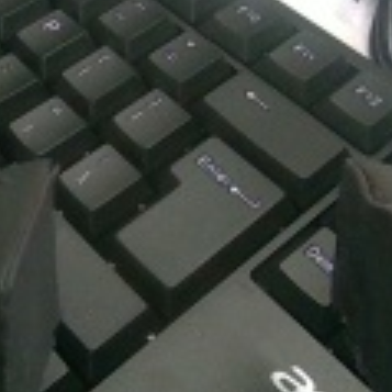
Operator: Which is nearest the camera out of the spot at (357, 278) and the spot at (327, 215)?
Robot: The spot at (357, 278) is nearer.
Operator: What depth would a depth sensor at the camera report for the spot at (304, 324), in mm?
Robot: Looks like 139 millimeters.
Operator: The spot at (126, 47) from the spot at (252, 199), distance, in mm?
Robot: Best guess: 53 millimeters.
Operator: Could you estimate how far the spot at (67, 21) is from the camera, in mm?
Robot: It's roughly 177 millimeters from the lens.
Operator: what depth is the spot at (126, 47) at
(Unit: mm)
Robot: I'd say 174 millimeters.
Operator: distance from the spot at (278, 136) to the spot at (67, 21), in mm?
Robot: Somewhere around 62 millimeters.
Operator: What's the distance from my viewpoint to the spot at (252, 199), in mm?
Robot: The depth is 149 millimeters.
